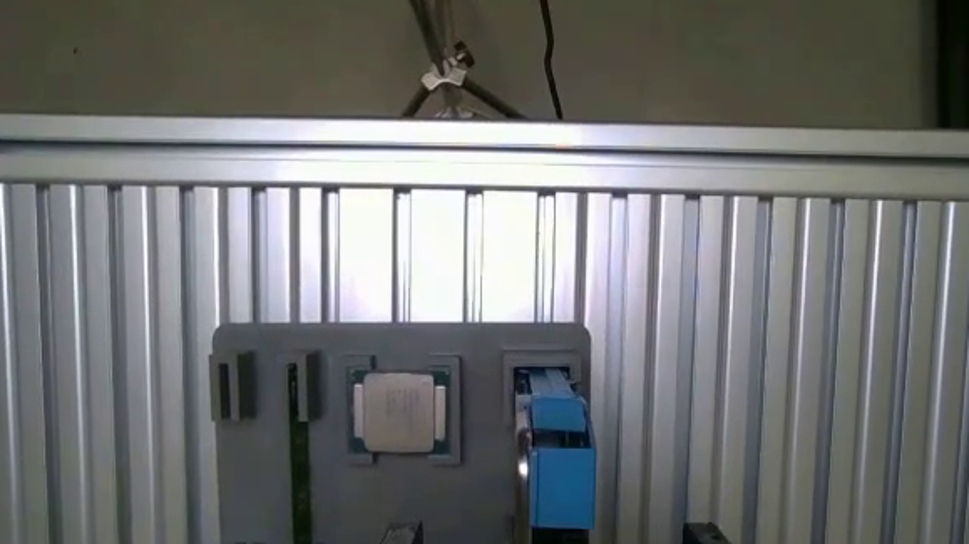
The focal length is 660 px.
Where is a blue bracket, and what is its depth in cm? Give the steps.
Location: (563, 441)
Endpoints: (531, 449), (593, 448)
Span in pixels = sqrt((593 - 531)^2 + (449 - 448)^2) = 62 px
Physical span: about 2.0 cm
Distance from the camera = focal length * physical span / span in pixels = 660 * 2.0 / 62 = 21.3 cm
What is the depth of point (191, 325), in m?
0.369
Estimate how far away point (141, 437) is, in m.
0.373
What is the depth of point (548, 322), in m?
0.365
